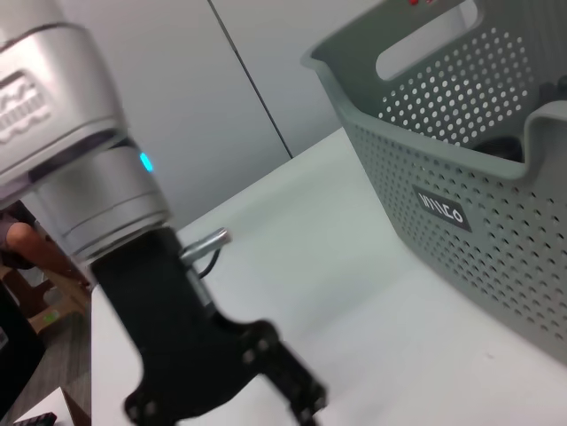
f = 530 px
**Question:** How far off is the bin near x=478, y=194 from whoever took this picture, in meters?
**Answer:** 0.293 meters

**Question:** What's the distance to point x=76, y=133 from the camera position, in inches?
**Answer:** 10.1 inches

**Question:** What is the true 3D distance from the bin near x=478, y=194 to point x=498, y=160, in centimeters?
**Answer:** 3.7 centimeters

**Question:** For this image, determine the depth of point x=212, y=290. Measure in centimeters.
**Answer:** 60.4 centimeters

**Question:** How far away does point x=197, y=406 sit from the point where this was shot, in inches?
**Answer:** 11.6 inches

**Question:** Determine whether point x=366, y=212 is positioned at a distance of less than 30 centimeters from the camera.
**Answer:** no

